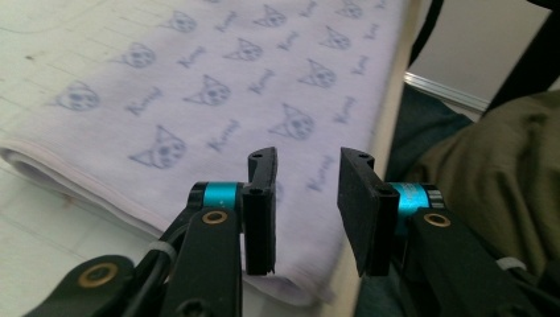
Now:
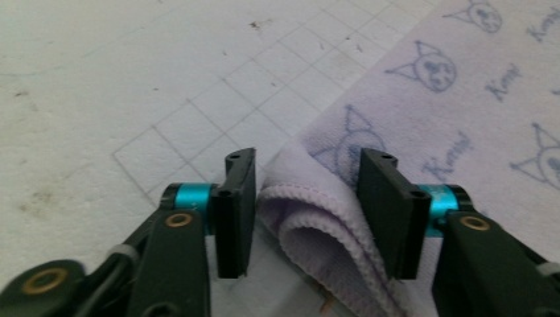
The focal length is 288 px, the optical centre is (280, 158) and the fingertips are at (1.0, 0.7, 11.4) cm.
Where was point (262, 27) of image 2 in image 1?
[36, 58]
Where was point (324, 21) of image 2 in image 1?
[88, 46]
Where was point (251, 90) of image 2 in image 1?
[23, 99]
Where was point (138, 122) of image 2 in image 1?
out of view
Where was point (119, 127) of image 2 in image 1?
out of view
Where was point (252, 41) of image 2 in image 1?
[27, 68]
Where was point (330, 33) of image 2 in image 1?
[92, 52]
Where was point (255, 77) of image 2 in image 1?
[27, 90]
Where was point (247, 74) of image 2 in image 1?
[21, 90]
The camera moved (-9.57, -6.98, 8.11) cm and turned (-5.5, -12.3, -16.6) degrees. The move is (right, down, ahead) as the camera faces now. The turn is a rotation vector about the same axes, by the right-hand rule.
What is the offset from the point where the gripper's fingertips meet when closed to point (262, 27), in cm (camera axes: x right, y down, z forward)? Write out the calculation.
Match in image 1: (36, 58)
Lens distortion: small
With the camera's turn undone = (36, 58) rotated by (5.5, 12.3, 16.6) degrees = (155, -11)
Disparity in x = 155 - 262 = -107 px
Pixels from centre = 155 - 280 = -125 px
Depth = (focal length × move right - pixels from centre × move ahead) / disparity = (288 × (-9.57) - (-125) × 8.11) / (-107) = (-2756.16 - (-1013.75)) / (-107) = -1742.41 / (-107) = 16.3 cm
Right of the camera = (x - centre x) × depth / focal length = (262 - 280) × 16.3 / 288 = -1.0 cm
Down from the camera = (y - centre y) × depth / focal length = (27 - 158) × 16.3 / 288 = -7.4 cm
Offset = (right, down, depth) - fingertips = (-1.0, -7.4, 16.3) - (1.0, 0.7, 11.4) = (-2.0, -8.1, 4.9) cm
Between the fingers? no
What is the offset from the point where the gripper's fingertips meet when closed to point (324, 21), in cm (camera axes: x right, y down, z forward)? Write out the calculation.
Match in image 1: (88, 46)
Lens distortion: small
With the camera's turn undone = (88, 46) rotated by (5.5, 12.3, 16.6) degrees = (200, -14)
Disparity in x = 200 - 324 = -124 px
Pixels from centre = 200 - 280 = -80 px
Depth = (focal length × move right - pixels from centre × move ahead) / disparity = (288 × (-9.57) - (-80) × 8.11) / (-124) = (-2756.16 - (-648.8)) / (-124) = -2107.36 / (-124) = 17.0 cm
Right of the camera = (x - centre x) × depth / focal length = (324 - 280) × 17.0 / 288 = 2.6 cm
Down from the camera = (y - centre y) × depth / focal length = (21 - 158) × 17.0 / 288 = -8.1 cm
Offset = (right, down, depth) - fingertips = (2.6, -8.1, 17.0) - (1.0, 0.7, 11.4) = (1.6, -8.8, 5.6) cm
Between the fingers? no
